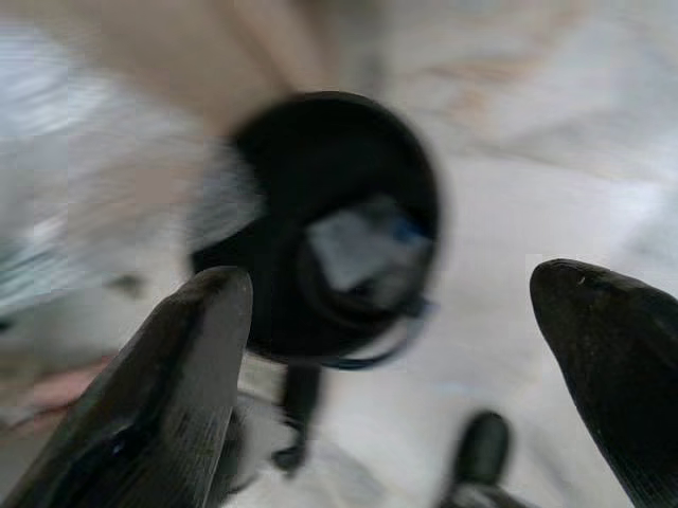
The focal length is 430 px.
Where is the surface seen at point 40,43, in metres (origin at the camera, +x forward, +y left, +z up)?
(0.372, 0.261, 0.182)

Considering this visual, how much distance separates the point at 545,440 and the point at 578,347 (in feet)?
1.915

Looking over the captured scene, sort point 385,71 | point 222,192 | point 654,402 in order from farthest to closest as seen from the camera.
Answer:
point 385,71, point 222,192, point 654,402

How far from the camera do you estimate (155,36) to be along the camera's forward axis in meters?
0.391

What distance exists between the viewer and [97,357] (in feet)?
2.841

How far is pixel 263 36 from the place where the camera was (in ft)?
1.464

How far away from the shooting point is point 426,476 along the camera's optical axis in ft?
1.982

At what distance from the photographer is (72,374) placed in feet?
2.714

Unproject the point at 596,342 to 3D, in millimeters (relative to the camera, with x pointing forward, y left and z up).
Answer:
(76, -46, -16)

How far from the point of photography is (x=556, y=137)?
2.106 ft

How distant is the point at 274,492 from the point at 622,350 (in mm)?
712

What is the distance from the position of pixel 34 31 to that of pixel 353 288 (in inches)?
18.61

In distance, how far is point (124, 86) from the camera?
442 millimetres

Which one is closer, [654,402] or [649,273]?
[654,402]

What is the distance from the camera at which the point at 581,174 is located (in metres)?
0.615

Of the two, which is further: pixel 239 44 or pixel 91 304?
pixel 91 304

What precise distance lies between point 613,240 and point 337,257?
39.0cm

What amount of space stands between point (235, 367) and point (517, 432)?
594 millimetres

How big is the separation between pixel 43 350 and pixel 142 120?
67.5 cm

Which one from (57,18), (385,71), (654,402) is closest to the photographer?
(654,402)

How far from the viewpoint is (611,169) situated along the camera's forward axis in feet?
1.979

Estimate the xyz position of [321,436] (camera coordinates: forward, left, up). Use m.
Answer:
(0.659, 0.028, -0.284)

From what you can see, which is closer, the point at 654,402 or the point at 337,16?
the point at 654,402
